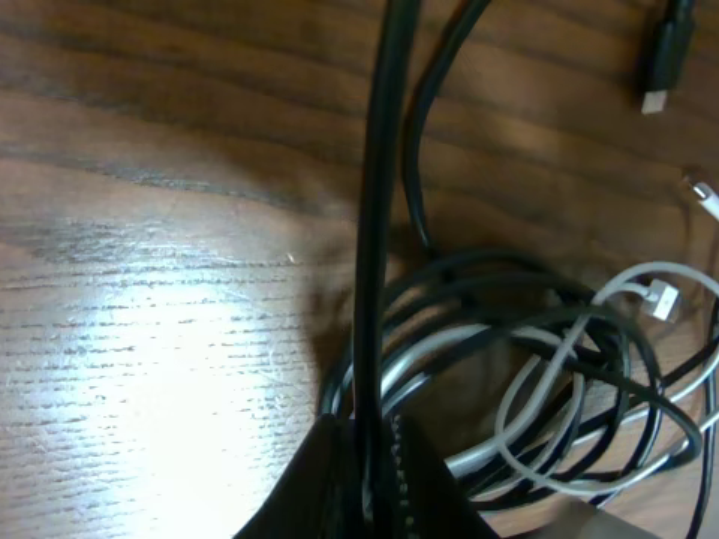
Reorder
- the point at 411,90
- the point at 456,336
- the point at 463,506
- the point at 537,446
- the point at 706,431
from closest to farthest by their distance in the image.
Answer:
the point at 463,506 < the point at 411,90 < the point at 456,336 < the point at 537,446 < the point at 706,431

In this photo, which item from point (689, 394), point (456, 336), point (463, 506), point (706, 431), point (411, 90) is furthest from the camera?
point (706, 431)

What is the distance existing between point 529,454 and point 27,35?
211 millimetres

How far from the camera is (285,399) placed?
155 millimetres

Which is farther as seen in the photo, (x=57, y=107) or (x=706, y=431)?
(x=706, y=431)

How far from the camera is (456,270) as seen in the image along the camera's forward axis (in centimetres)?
15.6

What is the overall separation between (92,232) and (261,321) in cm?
4.9

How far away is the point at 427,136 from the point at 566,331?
9.1 centimetres

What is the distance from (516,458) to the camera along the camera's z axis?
0.199 metres

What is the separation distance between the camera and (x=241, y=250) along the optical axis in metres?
0.130

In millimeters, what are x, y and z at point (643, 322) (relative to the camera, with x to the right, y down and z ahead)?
(121, 23, 204)

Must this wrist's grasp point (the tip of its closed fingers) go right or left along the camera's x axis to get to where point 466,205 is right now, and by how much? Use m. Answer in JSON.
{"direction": "right", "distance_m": 0.032}

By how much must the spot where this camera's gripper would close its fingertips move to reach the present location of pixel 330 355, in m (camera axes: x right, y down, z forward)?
(-0.010, -0.007, 0.059)

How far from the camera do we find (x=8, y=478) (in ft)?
0.441

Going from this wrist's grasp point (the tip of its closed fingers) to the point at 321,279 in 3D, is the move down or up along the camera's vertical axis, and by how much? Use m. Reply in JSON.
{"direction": "up", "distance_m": 0.031}

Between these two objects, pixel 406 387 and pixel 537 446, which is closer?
pixel 406 387

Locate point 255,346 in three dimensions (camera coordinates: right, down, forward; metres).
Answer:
(-0.031, 0.023, 0.144)

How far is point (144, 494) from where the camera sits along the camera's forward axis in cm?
15.2

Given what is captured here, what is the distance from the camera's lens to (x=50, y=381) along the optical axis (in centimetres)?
12.7

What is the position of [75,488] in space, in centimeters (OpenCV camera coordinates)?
(-8.3, 6.4, 14.3)

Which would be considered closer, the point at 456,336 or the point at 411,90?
the point at 411,90

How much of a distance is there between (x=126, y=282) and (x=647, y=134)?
0.168m

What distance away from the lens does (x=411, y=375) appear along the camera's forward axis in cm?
16.2

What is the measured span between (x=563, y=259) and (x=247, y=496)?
5.44 inches

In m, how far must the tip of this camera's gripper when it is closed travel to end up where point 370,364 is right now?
0.015

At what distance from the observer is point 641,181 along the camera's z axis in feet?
0.556

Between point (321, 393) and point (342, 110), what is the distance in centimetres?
8.9
